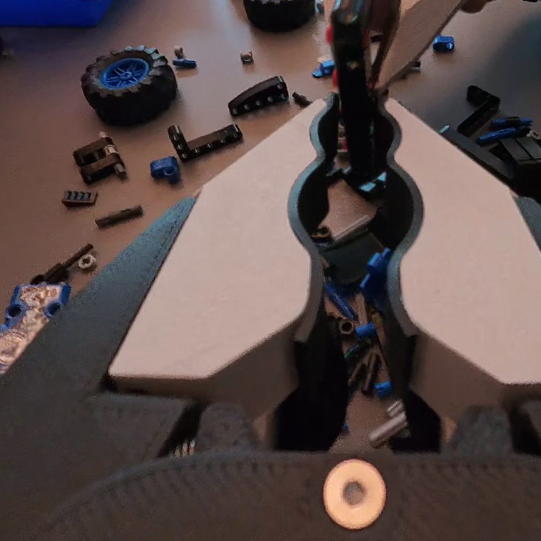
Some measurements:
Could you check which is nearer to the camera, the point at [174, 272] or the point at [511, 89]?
the point at [174, 272]

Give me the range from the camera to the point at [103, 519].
0.058 m

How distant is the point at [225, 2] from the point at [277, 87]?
0.137 m

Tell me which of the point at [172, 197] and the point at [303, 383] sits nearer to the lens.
the point at [303, 383]

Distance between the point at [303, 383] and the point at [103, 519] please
0.159 m

